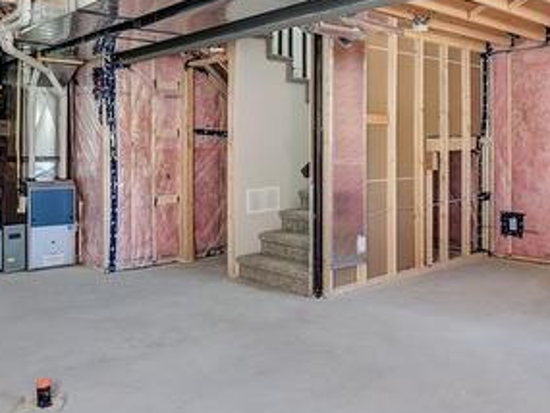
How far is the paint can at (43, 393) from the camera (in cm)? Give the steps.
Edges: (43, 377), (43, 408)
Actual span ≈ 15.0 cm
Span in the image = 408 - 377 = 31 px
Focal length ≈ 570 px
Depth = focal length · actual span / span in the image = 570 · 15.0 / 31 = 275.8 cm
